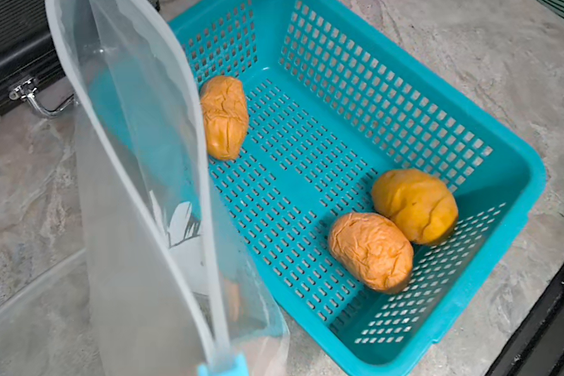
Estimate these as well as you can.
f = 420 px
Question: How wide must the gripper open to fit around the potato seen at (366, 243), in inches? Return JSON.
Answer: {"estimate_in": 2.3}

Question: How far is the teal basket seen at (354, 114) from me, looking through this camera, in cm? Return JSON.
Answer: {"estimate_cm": 49.0}

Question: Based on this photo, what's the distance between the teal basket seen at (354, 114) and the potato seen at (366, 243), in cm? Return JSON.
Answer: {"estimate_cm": 16.4}

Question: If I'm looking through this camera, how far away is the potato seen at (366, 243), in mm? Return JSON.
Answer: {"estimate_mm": 399}

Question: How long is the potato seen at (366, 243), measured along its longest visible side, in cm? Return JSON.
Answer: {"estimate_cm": 8.6}

